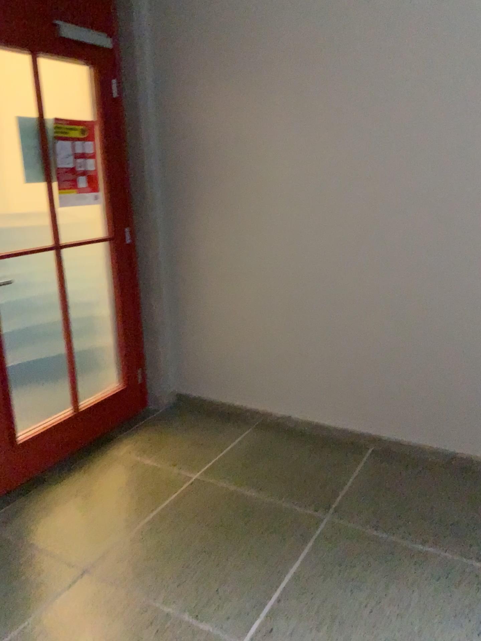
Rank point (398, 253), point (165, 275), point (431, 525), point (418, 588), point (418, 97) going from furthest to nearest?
point (165, 275) > point (398, 253) > point (418, 97) > point (431, 525) > point (418, 588)

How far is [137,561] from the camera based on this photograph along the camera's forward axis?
6.64 ft

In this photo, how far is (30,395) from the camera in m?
2.56

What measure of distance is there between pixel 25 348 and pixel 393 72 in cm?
210

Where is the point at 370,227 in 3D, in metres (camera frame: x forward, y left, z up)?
(2.61, -0.64, 0.42)

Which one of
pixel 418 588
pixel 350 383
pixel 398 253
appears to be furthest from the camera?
pixel 350 383

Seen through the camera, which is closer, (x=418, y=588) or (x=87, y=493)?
(x=418, y=588)

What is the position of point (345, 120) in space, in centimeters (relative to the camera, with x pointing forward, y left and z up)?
(254, -51, 92)

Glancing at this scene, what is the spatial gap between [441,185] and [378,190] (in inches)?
11.2

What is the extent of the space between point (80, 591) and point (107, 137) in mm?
2174

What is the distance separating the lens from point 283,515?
227 centimetres

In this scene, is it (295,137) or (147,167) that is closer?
(295,137)

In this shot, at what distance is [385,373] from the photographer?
2.75 meters

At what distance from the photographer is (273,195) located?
283 centimetres

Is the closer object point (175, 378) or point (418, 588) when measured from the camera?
point (418, 588)

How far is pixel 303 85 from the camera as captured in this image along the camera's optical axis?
260 centimetres

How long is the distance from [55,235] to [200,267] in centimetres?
90

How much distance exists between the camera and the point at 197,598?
1.84 meters

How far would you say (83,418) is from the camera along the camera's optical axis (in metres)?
2.89

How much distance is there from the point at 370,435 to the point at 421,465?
0.33 metres

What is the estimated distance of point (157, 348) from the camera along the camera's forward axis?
3367mm

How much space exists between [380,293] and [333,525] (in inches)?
44.5

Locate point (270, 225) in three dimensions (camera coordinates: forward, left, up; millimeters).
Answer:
(2877, -168, 475)
